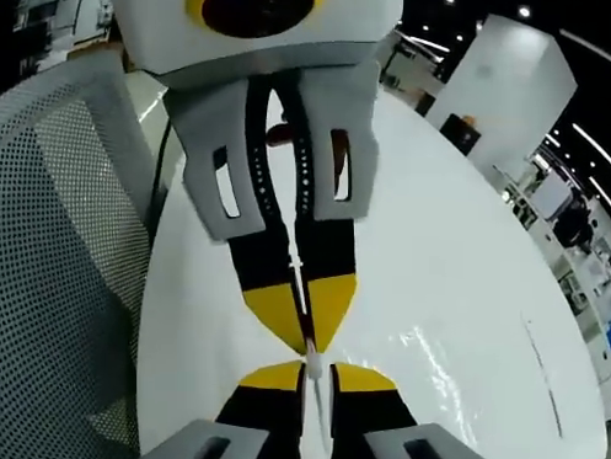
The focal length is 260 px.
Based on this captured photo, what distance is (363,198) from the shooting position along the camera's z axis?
10.4 cm

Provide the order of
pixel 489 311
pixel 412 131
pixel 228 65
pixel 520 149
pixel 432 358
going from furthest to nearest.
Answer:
pixel 520 149 > pixel 412 131 > pixel 489 311 > pixel 432 358 > pixel 228 65

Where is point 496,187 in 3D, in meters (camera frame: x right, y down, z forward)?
(1.716, -0.391, 1.869)

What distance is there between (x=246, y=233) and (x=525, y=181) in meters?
2.374

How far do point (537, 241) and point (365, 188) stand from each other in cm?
221.4

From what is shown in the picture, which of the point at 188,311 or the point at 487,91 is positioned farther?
the point at 487,91

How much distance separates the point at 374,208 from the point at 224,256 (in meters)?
0.239

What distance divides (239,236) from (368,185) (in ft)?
0.187

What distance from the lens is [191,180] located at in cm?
9.5

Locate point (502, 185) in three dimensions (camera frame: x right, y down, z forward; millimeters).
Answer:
(1753, -410, 1815)

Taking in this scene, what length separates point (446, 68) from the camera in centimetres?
212.1

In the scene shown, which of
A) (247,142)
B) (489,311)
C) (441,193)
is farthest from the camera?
(441,193)

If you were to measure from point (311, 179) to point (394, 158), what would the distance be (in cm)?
54.5

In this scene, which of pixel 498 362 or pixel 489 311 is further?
pixel 489 311

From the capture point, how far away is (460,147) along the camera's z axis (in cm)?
196.2

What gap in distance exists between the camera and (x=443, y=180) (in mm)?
646

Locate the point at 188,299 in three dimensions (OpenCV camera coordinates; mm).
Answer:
(-90, 53, 180)

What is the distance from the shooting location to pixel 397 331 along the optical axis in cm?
23.4

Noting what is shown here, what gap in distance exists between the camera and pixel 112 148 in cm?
18.2

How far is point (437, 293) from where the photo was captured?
0.299 metres

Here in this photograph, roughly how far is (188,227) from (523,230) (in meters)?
1.143

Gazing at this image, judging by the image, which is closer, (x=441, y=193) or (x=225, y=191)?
(x=225, y=191)

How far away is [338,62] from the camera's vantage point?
7.7 centimetres
